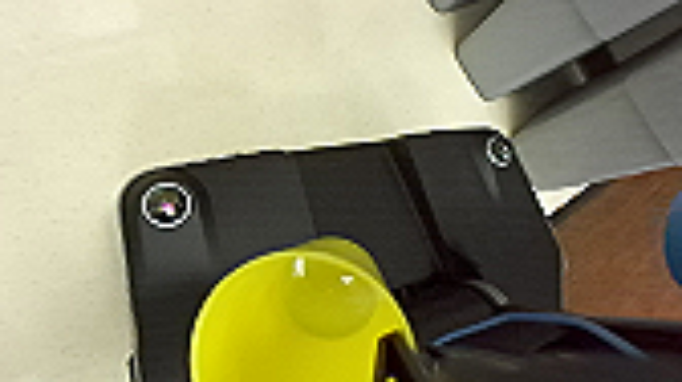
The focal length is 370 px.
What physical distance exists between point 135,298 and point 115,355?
12.80 inches

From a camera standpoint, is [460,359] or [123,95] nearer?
[460,359]

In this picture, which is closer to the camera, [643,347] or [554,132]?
[643,347]

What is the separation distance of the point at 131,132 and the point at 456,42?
816mm

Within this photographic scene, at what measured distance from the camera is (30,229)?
24.48 inches

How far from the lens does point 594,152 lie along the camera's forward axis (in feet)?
2.769

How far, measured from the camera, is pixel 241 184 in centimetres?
48.5

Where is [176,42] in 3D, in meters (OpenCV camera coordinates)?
(-0.368, -0.332, 0.823)

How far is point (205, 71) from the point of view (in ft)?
2.767

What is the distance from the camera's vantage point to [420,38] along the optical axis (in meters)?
0.971

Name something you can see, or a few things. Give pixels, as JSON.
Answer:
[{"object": "yellow bowl", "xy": [302, 319]}]

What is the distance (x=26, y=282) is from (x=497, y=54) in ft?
3.433

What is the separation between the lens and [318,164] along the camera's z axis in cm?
58.9

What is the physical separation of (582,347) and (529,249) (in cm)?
38.6

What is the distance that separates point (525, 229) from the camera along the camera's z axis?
0.623m

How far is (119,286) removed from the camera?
659mm

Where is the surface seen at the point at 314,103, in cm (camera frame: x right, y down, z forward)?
(-5.8, -19.0, 80.1)

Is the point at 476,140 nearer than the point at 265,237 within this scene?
No
